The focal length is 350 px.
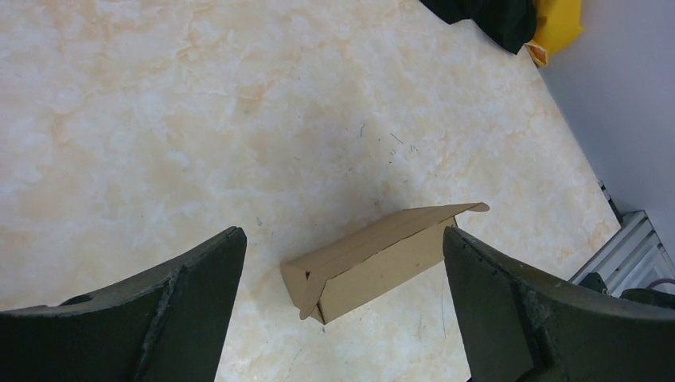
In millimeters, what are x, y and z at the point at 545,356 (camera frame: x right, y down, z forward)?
(44, 36, 73)

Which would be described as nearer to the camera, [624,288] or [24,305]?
[24,305]

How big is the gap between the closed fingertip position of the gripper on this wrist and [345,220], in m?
0.285

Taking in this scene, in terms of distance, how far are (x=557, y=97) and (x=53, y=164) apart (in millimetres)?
847

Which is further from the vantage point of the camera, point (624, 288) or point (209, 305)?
point (624, 288)

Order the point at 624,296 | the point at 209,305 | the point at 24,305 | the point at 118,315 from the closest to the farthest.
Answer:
the point at 118,315
the point at 209,305
the point at 24,305
the point at 624,296

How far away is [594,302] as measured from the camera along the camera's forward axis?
75mm

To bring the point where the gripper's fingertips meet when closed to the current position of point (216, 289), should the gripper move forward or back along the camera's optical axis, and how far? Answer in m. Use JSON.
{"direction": "back", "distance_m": 0.034}

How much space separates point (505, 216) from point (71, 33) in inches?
23.95

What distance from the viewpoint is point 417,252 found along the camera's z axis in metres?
0.355

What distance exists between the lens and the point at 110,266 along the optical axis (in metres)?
0.329

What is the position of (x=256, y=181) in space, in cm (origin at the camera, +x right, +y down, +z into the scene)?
(-10.1, -1.2, 40.1)

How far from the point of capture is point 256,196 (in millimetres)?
398

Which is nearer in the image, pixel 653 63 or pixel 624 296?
pixel 624 296

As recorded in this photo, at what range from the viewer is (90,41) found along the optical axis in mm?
364

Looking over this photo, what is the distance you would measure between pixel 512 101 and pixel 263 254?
50.1cm

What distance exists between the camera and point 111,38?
373 millimetres

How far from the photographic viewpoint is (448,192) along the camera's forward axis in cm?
50.6

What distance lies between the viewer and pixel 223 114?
1.320 ft

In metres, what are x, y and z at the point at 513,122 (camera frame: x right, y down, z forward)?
(0.295, -0.118, 0.593)

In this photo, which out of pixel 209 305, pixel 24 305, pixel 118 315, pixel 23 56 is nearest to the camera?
pixel 118 315

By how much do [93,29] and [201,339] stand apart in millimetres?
412

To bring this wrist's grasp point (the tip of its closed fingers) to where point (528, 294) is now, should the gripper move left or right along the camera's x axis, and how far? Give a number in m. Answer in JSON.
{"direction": "right", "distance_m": 0.044}

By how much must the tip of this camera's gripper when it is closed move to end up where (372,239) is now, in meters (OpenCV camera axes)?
(0.031, 0.032, 0.214)

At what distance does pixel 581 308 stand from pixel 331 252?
0.312 metres

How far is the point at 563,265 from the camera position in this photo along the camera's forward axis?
0.565 metres
